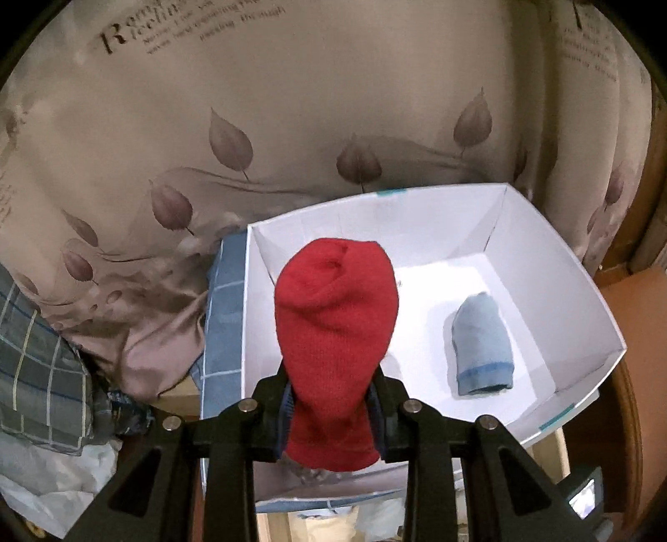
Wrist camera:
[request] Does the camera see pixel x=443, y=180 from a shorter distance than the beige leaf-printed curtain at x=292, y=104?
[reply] nope
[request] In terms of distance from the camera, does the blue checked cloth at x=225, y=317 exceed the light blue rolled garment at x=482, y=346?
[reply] yep
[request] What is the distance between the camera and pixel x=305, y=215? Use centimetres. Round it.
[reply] roughly 23 cm
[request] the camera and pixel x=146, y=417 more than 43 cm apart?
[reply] yep
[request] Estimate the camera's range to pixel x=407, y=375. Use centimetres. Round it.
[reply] roughly 23 cm
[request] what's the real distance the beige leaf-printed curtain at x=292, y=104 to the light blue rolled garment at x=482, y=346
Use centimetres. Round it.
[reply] roughly 29 cm
